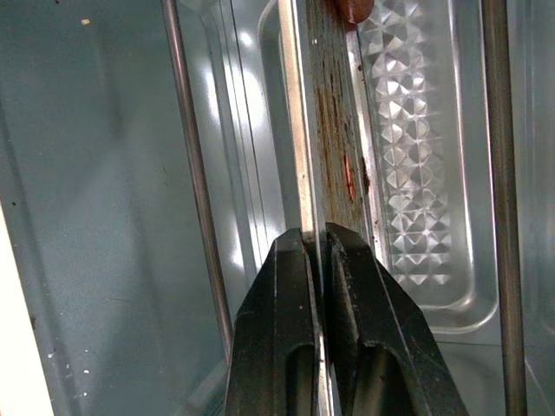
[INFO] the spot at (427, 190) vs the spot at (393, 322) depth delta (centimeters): 17.6
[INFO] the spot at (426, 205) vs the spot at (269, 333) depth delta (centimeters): 17.3
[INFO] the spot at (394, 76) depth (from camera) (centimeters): 22.5
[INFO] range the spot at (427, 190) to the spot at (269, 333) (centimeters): 21.1
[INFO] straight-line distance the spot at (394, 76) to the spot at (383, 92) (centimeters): 1.2
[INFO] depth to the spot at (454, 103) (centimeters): 21.9
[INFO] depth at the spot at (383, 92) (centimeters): 22.6
